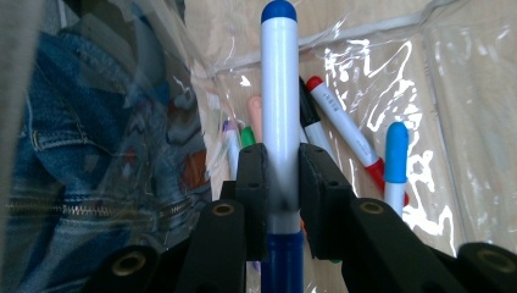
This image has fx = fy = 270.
the marker at (372,161) to the blue cap at (398,137) straight line:
1.2 in
the blue cap at (398,137) depth value:
8.0 in
